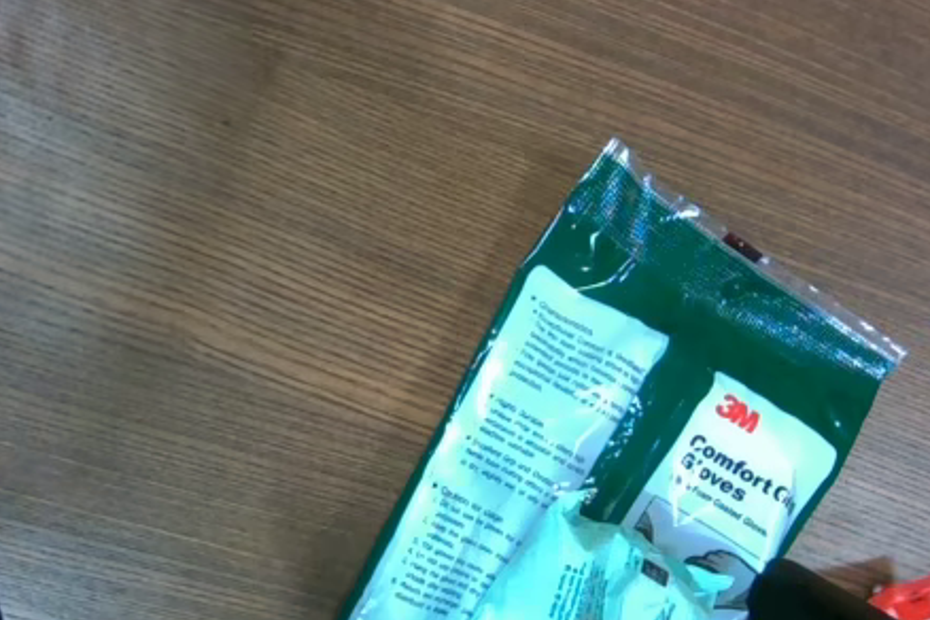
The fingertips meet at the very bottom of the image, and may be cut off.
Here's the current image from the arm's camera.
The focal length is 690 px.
Q: how far are the fingertips from the packet at (669, 387)?
=> 16.5 cm
